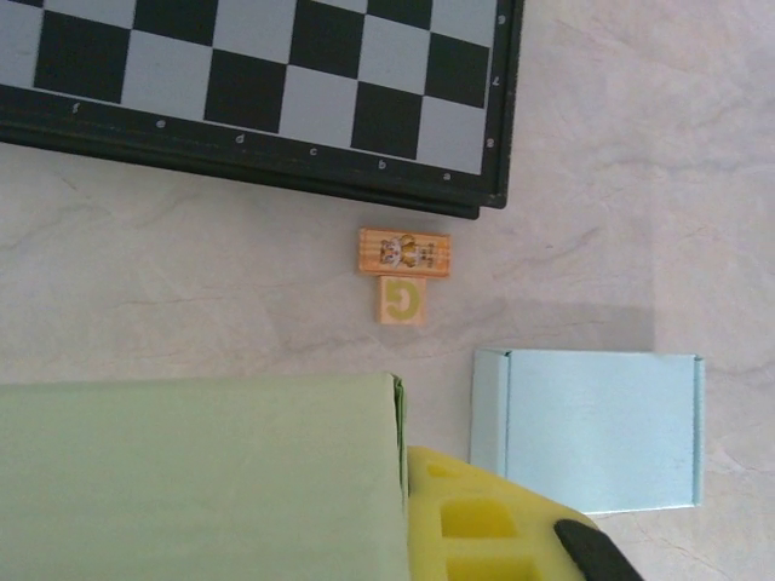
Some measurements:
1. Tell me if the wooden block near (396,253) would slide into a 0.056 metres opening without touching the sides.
yes
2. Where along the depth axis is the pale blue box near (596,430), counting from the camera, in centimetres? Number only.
30
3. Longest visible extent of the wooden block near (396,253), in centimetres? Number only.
6
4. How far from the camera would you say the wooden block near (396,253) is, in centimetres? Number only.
30
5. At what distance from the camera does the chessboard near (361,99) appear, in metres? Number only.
0.27
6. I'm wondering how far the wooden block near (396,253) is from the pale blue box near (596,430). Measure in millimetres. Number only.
169
